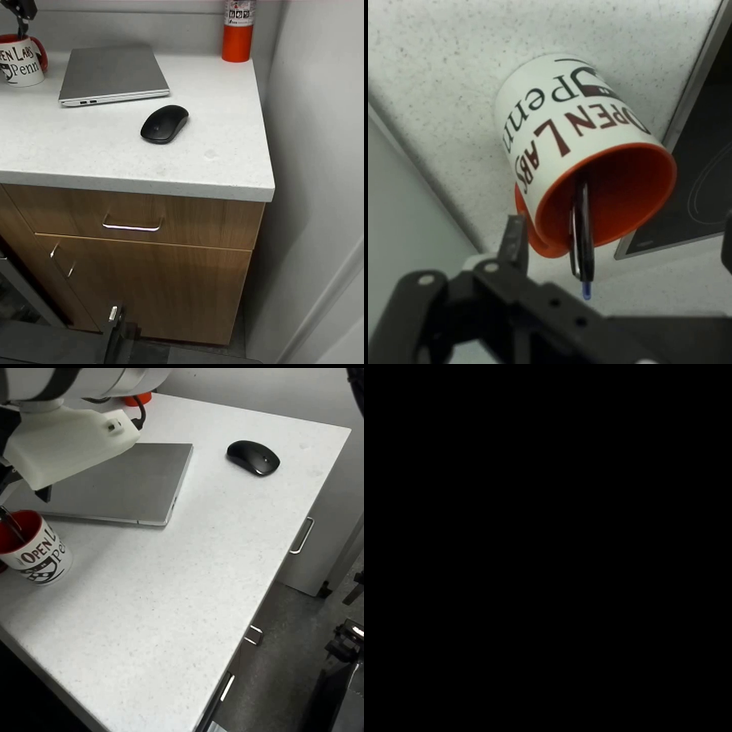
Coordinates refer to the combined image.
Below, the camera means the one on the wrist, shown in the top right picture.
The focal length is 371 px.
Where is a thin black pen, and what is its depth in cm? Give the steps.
Pixel: (583, 233)
Edges: (582, 178), (582, 284)
Apparent size = 284 - 178 = 106 px
Actual size ≈ 6.2 cm
Distance = focal length · actual size / apparent size = 371 · 6.2 / 106 = 21.7 cm
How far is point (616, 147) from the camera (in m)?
0.174
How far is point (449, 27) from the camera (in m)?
0.206
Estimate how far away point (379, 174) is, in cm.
24.0
